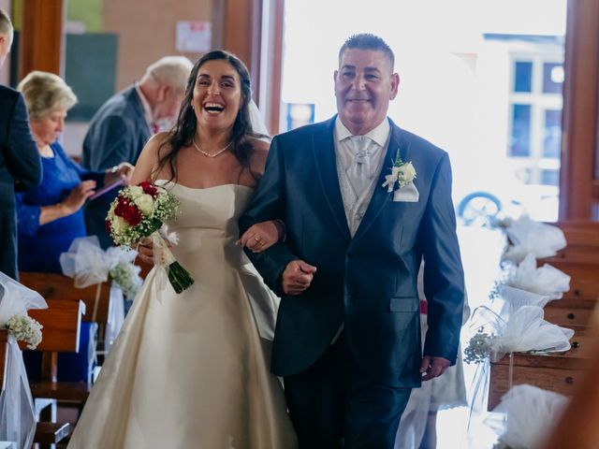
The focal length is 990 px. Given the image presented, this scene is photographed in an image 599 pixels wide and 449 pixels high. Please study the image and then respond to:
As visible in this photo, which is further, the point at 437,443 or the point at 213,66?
the point at 437,443

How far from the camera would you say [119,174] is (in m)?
5.61

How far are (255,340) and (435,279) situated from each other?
831 mm

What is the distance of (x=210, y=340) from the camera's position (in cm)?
373

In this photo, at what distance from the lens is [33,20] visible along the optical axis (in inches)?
327

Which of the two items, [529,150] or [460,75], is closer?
[460,75]

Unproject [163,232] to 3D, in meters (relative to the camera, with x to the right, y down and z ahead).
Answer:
(-0.51, 0.03, 3.73)

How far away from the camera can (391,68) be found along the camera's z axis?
342cm

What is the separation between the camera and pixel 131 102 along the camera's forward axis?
6.71 m

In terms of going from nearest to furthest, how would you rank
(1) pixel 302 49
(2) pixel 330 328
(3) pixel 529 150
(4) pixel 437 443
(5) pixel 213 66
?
(2) pixel 330 328
(5) pixel 213 66
(4) pixel 437 443
(1) pixel 302 49
(3) pixel 529 150

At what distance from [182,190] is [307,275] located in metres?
0.87

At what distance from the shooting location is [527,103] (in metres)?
18.1

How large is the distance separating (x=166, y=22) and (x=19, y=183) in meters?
4.93

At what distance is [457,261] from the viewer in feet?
10.8

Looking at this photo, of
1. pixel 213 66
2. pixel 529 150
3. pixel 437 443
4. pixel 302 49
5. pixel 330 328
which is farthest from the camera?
pixel 529 150

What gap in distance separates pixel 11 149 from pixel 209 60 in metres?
1.10

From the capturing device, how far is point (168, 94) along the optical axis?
22.0 feet

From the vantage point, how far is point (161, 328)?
376 cm

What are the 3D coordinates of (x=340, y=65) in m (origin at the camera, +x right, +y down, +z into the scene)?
(0.14, -0.55, 3.40)

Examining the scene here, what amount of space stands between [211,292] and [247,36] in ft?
14.6

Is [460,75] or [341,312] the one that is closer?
[341,312]

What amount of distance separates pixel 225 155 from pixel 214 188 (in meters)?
0.18

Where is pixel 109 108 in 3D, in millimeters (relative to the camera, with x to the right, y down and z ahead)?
(-1287, -788, 6688)
